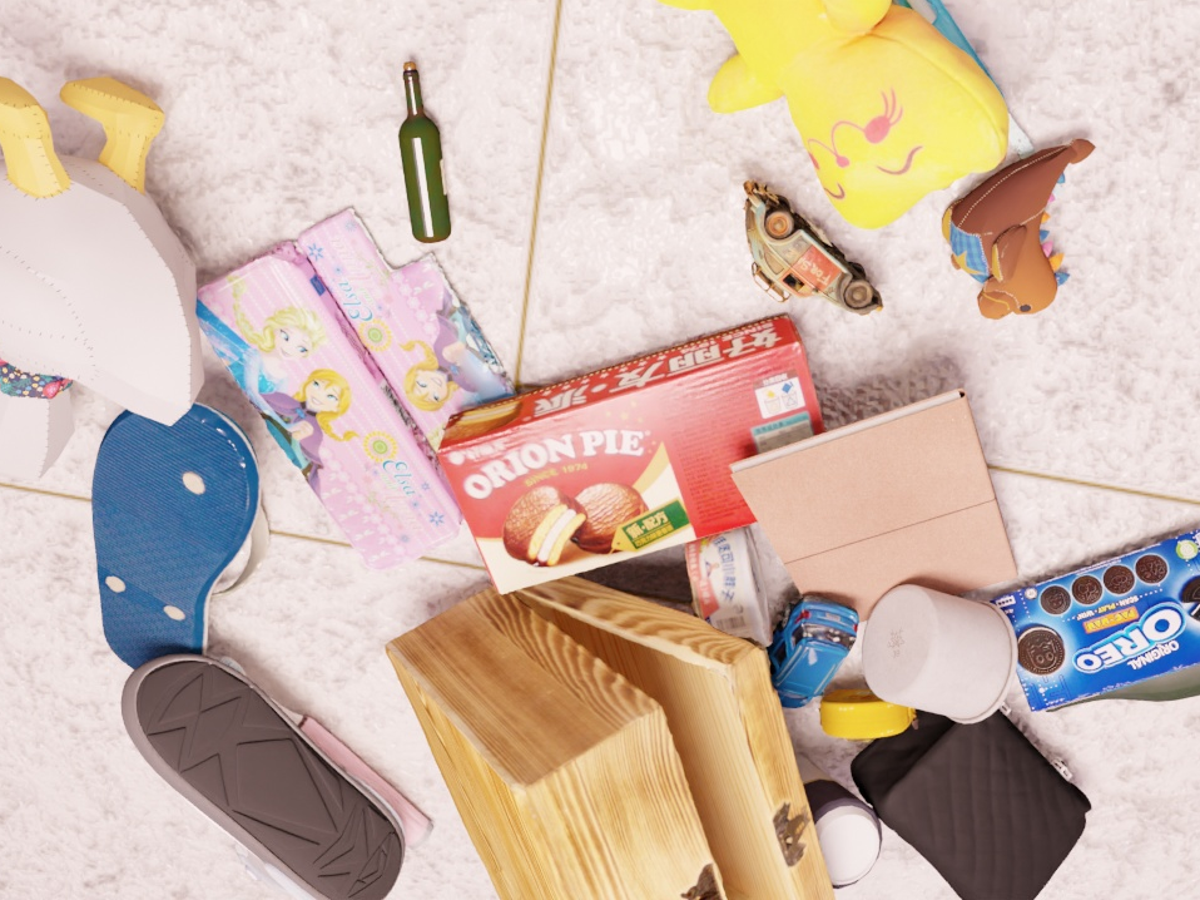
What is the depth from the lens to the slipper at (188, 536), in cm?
81.4
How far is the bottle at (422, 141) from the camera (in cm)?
69.2
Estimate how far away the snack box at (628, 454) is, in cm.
74.0
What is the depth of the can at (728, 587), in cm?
77.7
